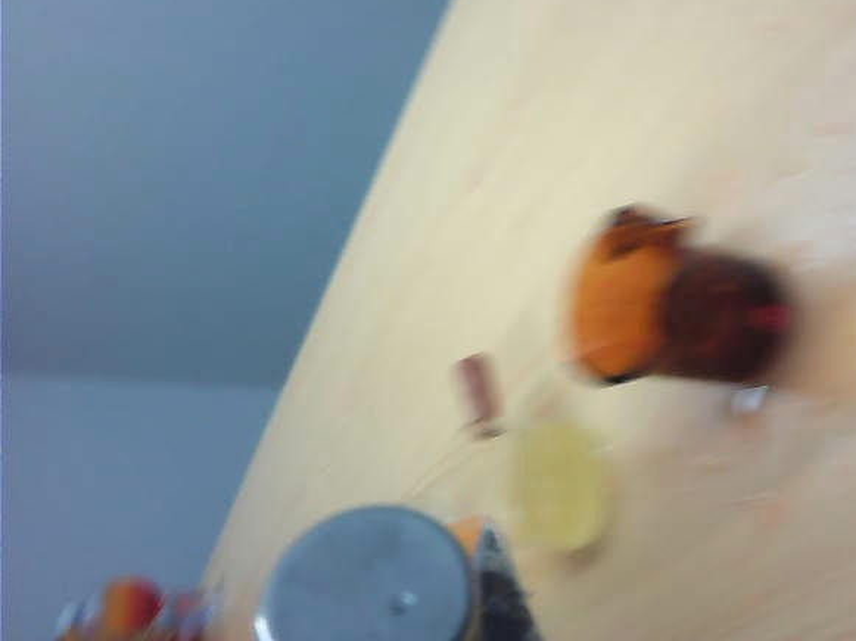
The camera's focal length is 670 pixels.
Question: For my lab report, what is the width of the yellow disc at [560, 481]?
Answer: 0.047 metres

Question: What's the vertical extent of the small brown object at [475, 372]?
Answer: 0.044 metres

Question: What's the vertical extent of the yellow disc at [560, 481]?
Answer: 0.029 metres

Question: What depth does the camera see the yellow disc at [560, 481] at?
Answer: 0.319 metres

